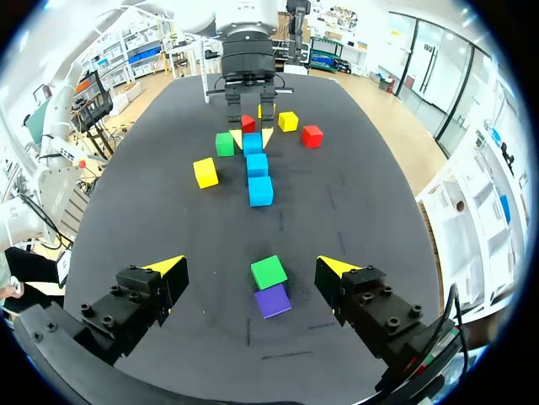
Q1. Advising a photographer using on-camera flash on two matching objects: which risks being overexposed, the red cube at <312, 135> or the green cube at <268, 272>?
[a] the red cube
[b] the green cube
A1. b

Q2. To crop the yellow cube at <205, 168> out of this picture while leaving the red cube at <312, 135> in, which edge, right or left, should the crop come from?
[a] left
[b] right
A2. a

Q3. If the red cube at <312, 135> is dragged toward the yellow cube at <205, 168>, which side of the red cube at <312, 135> leads, right or left?
[a] left
[b] right
A3. a

Q4. Turn the image a quarter turn anticlockwise: which of the purple cube at <274, 303> or the yellow cube at <205, 168> is then nearer the left-hand edge?
[a] the purple cube
[b] the yellow cube
A4. b

Q5. Using top-left origin pixel coordinates, which of the green cube at <268, 272> or the yellow cube at <205, 168> has the maximum vertical coordinate?
[a] the green cube
[b] the yellow cube
A5. a

Q6. Which statement about distance from the camera is false: the green cube at <268, 272> is nearer or the red cube at <312, 135> is nearer?
[a] the red cube is nearer
[b] the green cube is nearer
A6. a

